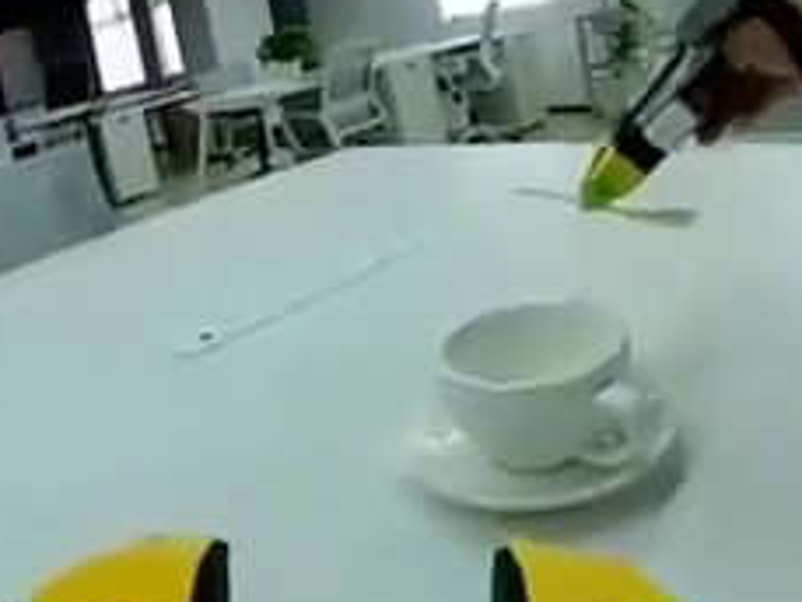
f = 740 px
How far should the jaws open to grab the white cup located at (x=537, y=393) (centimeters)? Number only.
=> 8.7
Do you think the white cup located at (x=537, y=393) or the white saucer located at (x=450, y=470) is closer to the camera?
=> white cup
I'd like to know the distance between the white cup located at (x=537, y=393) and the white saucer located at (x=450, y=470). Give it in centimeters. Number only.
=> 8.3
